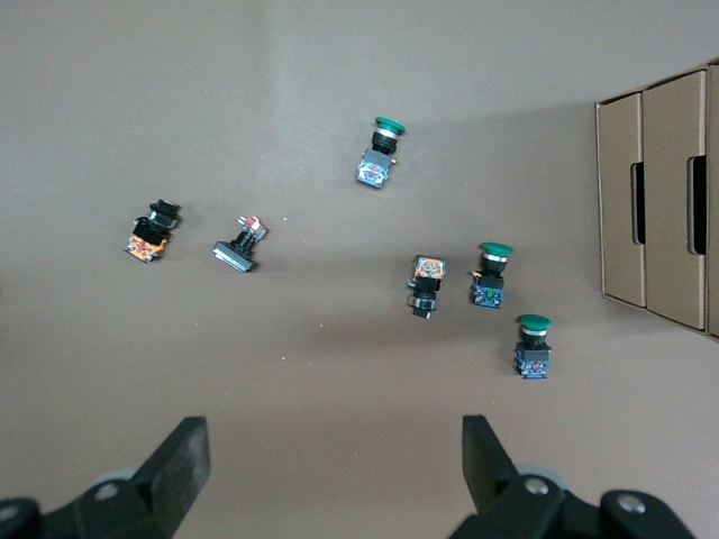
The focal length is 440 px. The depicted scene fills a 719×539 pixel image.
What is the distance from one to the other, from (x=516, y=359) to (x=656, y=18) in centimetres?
44.6

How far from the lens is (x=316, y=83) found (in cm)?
52.0

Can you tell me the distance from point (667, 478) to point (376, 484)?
417 millimetres

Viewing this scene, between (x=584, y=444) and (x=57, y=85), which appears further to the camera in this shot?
(x=584, y=444)

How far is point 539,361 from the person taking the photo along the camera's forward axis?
0.55 metres

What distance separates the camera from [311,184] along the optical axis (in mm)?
540

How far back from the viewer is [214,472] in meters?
0.61

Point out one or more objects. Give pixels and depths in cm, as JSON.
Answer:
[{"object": "box", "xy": [663, 197], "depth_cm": 43.0}]

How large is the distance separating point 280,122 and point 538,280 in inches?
15.06

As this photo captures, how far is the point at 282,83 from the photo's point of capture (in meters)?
0.52

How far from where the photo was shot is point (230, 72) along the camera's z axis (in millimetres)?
516

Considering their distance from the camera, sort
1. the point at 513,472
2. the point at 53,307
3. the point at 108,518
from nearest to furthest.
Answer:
1. the point at 108,518
2. the point at 513,472
3. the point at 53,307

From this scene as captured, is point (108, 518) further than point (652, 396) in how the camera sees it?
No

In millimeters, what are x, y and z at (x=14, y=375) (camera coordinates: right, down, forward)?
(-469, 141, 579)

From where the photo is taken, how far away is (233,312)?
567 millimetres

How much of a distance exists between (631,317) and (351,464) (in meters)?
0.43

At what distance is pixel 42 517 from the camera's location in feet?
0.33

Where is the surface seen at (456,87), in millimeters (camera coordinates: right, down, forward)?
(114, -222, 522)
